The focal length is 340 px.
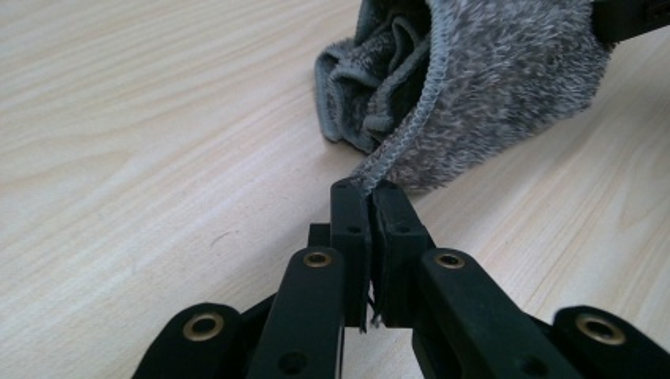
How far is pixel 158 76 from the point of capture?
0.584 ft

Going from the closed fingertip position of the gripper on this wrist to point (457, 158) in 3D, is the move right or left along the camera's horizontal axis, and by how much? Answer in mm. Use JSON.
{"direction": "right", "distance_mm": 43}

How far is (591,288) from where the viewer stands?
0.149 meters

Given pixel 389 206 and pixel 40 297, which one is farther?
pixel 40 297

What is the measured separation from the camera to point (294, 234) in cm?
14.3

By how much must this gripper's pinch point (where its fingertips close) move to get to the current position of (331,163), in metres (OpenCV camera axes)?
(-0.012, -0.020, 0.051)

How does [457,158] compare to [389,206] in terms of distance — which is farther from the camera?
[457,158]

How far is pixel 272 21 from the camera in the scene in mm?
216

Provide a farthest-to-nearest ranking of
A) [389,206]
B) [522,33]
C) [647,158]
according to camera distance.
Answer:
[647,158], [522,33], [389,206]

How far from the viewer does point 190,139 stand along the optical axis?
160 mm

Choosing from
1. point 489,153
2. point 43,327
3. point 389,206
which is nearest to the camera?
point 389,206

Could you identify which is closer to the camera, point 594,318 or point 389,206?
point 594,318

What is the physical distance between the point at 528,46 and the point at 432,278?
0.124 meters

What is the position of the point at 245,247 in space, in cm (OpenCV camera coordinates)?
(-3.6, 2.3, 13.7)

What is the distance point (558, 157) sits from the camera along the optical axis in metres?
0.188

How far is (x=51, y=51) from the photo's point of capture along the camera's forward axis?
17.7 centimetres

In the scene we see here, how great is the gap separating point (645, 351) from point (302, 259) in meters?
0.059

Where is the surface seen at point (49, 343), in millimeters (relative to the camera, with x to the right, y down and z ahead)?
(-93, 50, 111)

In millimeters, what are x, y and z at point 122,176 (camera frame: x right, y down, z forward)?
(-91, -6, 146)

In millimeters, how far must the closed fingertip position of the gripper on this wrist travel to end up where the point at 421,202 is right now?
55

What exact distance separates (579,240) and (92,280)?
0.207m

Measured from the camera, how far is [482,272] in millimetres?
68

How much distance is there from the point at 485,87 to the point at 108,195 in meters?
0.161

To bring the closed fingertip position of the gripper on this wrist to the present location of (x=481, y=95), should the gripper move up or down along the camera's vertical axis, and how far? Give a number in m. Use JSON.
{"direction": "up", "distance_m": 0.046}

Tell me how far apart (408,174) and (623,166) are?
0.146m

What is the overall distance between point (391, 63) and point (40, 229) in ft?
0.499

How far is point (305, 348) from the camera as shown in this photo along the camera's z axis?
2.01 inches
